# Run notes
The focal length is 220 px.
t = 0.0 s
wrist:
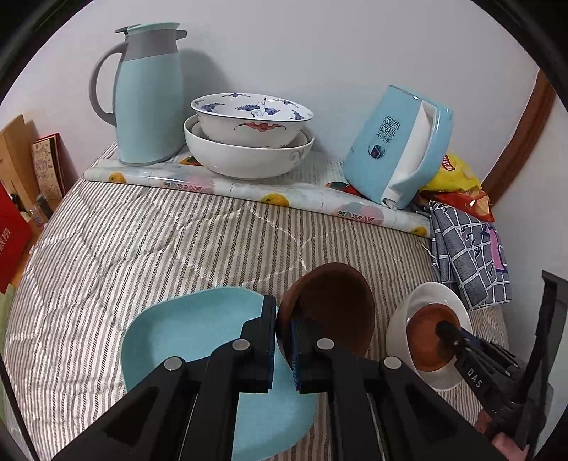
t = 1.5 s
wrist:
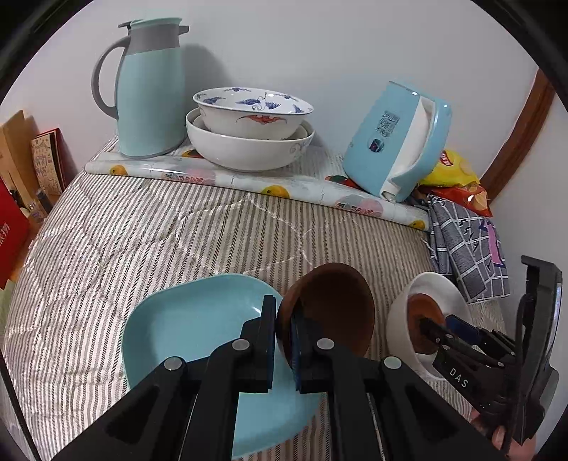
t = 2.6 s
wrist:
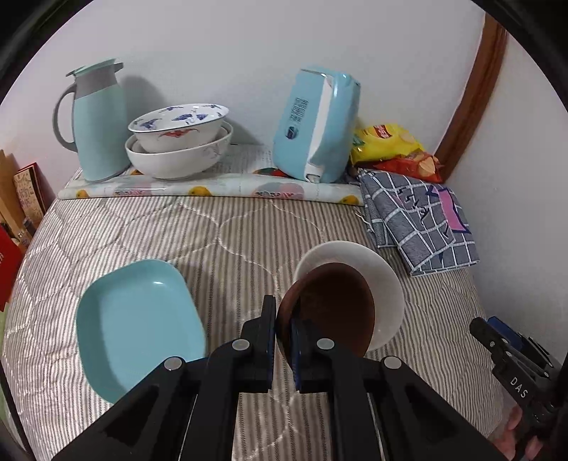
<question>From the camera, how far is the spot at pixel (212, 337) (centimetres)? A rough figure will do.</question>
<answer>21 cm.</answer>
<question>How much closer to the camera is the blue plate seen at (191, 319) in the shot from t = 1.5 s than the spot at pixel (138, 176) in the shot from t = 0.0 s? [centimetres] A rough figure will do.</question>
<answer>9 cm.</answer>
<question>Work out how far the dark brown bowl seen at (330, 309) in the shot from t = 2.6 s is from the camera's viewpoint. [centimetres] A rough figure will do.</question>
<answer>13 cm.</answer>
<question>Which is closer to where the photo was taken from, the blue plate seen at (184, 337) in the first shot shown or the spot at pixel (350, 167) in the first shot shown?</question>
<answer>The blue plate seen at (184, 337) in the first shot shown.</answer>
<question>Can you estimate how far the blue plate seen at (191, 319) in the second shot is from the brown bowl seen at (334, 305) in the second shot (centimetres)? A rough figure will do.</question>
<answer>12 cm.</answer>
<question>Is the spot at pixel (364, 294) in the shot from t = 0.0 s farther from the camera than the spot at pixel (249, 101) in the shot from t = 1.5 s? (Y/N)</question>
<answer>N.</answer>
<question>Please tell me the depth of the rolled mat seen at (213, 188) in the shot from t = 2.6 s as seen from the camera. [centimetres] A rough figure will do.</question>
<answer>31 cm.</answer>
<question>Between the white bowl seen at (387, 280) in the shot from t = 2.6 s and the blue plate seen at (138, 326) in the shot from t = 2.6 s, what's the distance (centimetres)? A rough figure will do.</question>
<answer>28 cm.</answer>
